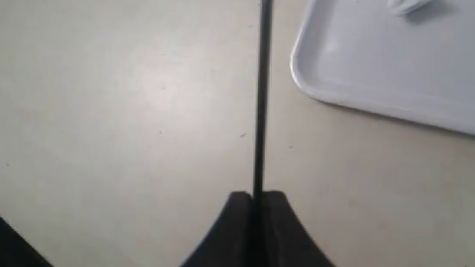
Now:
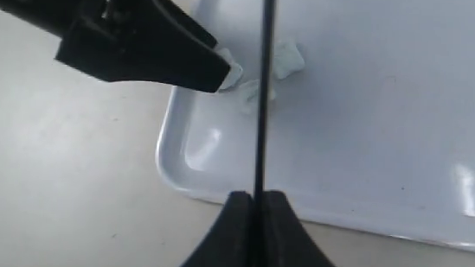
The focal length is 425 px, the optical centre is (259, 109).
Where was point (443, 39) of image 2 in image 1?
out of view
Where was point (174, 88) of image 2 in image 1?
out of view
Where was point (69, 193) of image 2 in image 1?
[201, 94]
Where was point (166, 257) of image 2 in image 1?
[294, 160]
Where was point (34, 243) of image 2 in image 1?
[165, 137]
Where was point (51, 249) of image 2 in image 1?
[181, 144]
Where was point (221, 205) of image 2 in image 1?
[359, 111]
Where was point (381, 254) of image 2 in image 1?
out of view
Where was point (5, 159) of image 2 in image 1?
[144, 61]
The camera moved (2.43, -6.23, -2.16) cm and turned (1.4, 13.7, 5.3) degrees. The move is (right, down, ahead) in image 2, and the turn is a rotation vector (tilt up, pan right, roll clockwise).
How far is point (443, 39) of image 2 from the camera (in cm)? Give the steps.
Match in image 1: out of view, so can't triangulate
Depth by eye ≈ 28.8 cm
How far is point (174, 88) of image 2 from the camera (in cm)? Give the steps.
Match in image 1: out of view, so can't triangulate
Depth by eye ≈ 32.9 cm
